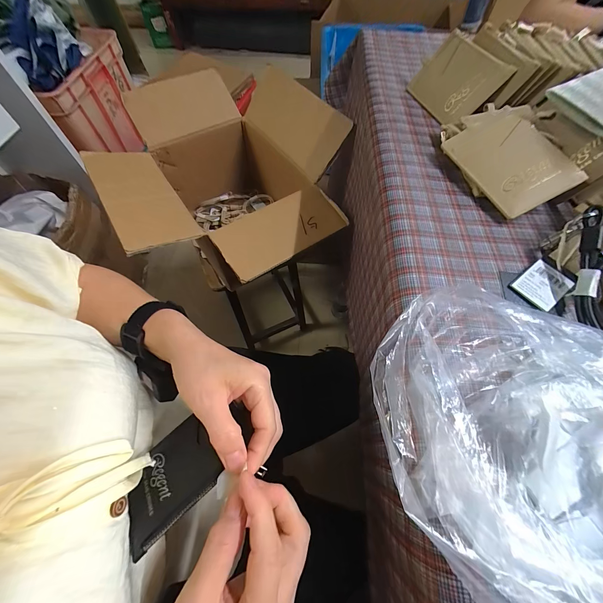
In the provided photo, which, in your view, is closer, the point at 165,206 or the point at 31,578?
the point at 31,578

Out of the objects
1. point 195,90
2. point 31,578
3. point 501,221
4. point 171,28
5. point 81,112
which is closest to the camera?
point 31,578

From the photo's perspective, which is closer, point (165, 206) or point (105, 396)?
point (105, 396)

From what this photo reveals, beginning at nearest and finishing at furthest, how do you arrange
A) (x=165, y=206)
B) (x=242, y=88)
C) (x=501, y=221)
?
(x=501, y=221) → (x=165, y=206) → (x=242, y=88)

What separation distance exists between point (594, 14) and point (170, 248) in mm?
1344

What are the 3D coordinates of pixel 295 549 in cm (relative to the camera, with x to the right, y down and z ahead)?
(-0.4, 16.3, 17.6)

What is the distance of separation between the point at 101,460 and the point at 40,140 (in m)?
0.96

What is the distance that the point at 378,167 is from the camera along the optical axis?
301 mm

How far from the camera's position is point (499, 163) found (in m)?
0.26

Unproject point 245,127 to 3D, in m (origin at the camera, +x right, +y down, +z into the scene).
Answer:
(-0.117, -0.363, 0.561)

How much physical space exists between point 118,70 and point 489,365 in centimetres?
122.3

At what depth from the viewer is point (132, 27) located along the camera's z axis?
1686 millimetres

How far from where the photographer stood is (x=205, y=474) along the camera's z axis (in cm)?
20.8

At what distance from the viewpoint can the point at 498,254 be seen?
0.794 ft

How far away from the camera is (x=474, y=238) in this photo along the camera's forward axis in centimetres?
25.0

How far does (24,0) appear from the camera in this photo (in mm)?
669

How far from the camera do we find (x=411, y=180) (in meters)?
0.28

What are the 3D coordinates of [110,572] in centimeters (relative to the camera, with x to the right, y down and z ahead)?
(-12.3, 17.5, 17.4)

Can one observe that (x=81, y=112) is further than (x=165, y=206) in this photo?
Yes

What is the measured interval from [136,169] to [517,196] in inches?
21.89

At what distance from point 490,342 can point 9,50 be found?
1205 mm

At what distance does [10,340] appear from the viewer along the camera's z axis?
7.07 inches

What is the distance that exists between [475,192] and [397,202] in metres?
0.08
